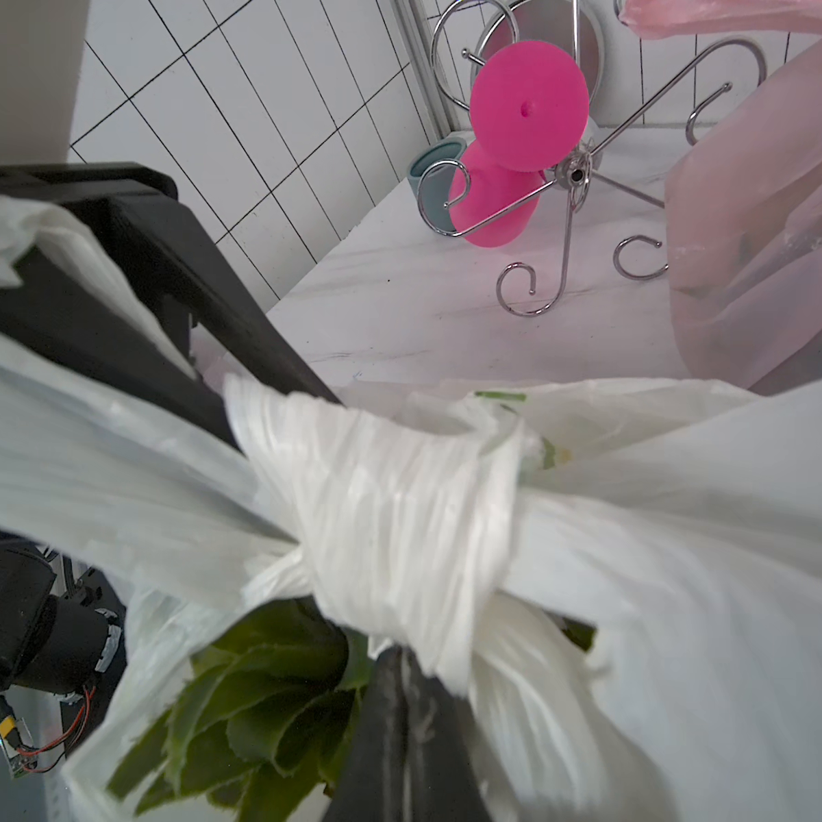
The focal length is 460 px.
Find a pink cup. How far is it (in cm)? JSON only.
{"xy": [530, 87], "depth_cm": 30.3}
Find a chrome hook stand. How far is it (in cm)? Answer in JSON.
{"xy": [571, 175], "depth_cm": 32.8}
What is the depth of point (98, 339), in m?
0.08
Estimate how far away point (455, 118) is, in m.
0.76
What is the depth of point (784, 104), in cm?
23.0
